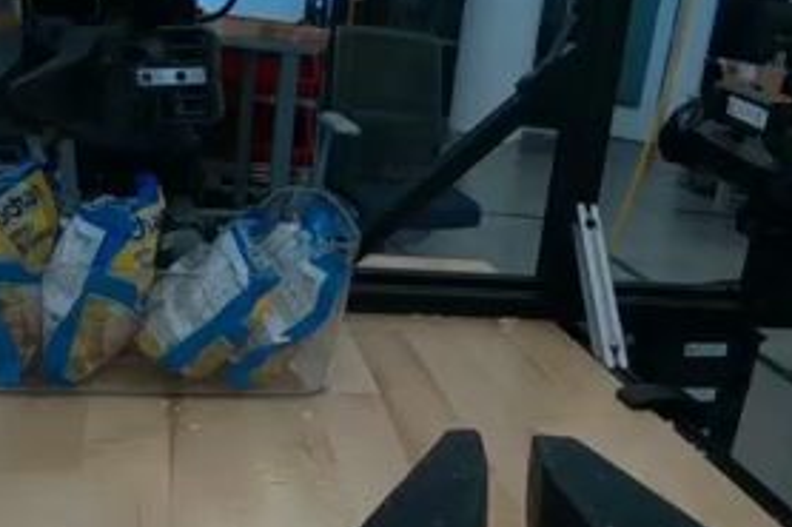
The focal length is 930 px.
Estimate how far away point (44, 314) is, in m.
0.557
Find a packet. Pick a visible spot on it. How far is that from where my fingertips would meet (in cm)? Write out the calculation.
Where the fingertips would meet: pixel (522, 481), depth ≈ 11.0 cm
Packet: pixel (103, 263), depth ≈ 53.5 cm
Ahead = object depth - fingertip depth = 53.5 - 11.0 = 42.5 cm
Right of the fingertips ≈ -20.3 cm
Down from the fingertips ≈ -5.2 cm
Total distance = √(ahead² + right² + down²) = √(42.5² + (-20.3)² + (-5.2)²) = 47.4 cm
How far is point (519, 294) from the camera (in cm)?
84.4
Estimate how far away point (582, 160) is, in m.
0.801
